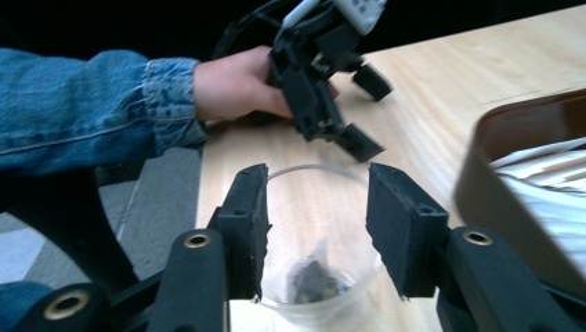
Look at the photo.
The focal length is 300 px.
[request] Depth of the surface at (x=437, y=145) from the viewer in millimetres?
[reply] 270 mm
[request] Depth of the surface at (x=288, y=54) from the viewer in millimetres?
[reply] 234 mm
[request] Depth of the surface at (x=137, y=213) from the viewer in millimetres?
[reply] 1226 mm
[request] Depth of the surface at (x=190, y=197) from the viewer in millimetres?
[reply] 1243 mm
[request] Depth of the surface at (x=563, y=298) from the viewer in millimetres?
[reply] 60 mm
